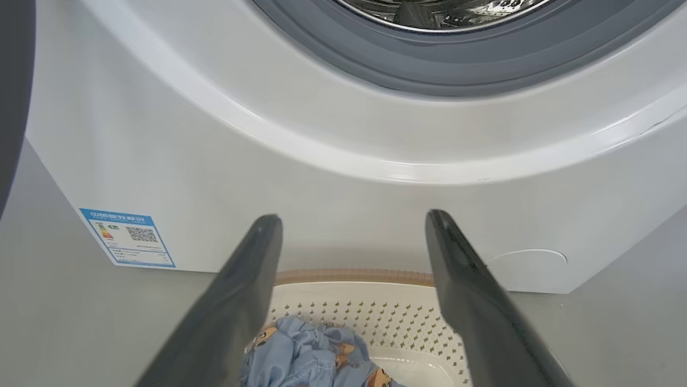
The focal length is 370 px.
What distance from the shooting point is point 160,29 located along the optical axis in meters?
0.218

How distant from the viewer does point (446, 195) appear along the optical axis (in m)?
0.324

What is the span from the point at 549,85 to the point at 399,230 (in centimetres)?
18.5

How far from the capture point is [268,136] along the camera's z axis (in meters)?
0.279

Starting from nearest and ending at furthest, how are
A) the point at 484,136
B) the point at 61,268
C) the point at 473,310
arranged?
the point at 473,310 → the point at 484,136 → the point at 61,268

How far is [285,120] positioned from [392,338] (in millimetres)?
275

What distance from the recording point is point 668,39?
0.218 meters

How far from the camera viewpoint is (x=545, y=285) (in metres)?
0.480

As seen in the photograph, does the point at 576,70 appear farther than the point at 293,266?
No

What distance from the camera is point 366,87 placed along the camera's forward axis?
25.3cm

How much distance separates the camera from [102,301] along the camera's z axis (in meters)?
0.435

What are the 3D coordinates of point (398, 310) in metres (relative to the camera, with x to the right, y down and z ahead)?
(0.055, 0.116, 0.391)

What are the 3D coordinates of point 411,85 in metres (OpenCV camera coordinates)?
(0.047, -0.076, 0.257)

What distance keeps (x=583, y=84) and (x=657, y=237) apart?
0.506 metres

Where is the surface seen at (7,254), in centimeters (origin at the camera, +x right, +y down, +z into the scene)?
(-39.0, 7.1, 45.5)

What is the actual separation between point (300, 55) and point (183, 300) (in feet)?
1.083

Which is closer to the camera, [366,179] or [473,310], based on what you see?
[473,310]

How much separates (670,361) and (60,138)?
2.298ft

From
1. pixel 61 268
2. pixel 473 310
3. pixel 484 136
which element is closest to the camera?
pixel 473 310

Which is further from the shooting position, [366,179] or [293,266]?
[293,266]

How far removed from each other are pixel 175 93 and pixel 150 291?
29.2 cm

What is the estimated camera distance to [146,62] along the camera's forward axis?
0.728ft

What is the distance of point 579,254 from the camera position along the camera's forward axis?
1.340ft
